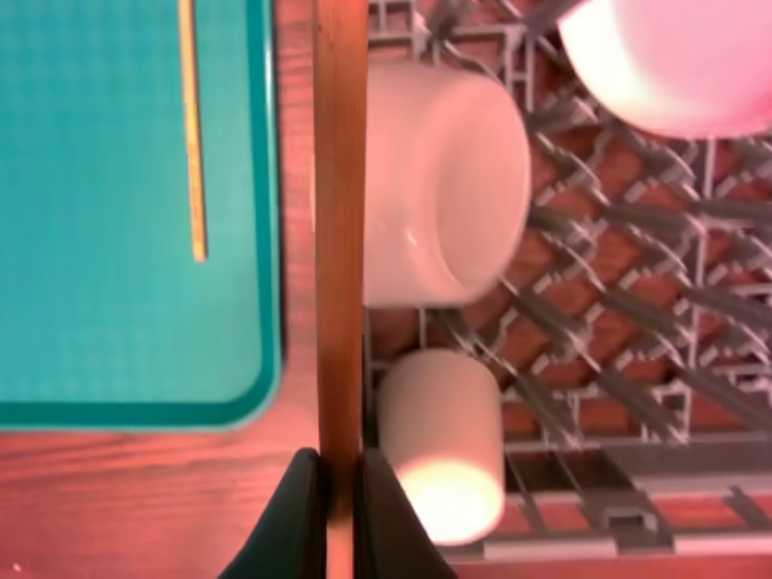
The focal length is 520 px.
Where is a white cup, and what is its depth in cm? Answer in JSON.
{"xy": [439, 443], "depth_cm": 27.6}
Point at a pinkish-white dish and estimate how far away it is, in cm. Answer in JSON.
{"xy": [713, 58], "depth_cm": 23.6}
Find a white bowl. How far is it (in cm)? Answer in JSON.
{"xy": [439, 177], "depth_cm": 19.8}
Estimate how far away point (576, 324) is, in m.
0.318
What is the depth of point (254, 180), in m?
0.325
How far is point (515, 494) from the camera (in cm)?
31.7
